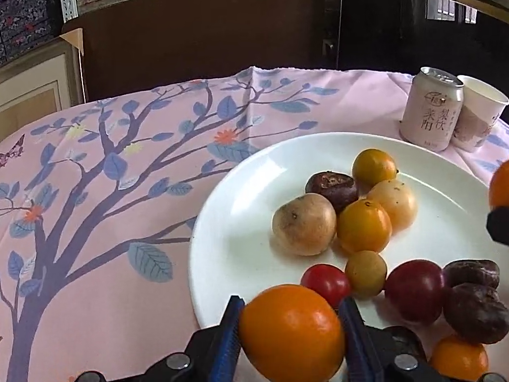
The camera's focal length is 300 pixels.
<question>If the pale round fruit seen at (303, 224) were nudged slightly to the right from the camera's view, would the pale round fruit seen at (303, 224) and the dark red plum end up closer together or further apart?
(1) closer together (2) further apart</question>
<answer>1</answer>
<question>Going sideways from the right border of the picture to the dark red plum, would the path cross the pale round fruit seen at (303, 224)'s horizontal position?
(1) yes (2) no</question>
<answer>2</answer>
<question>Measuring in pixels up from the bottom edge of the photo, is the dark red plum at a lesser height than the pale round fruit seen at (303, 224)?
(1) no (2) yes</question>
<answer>2</answer>
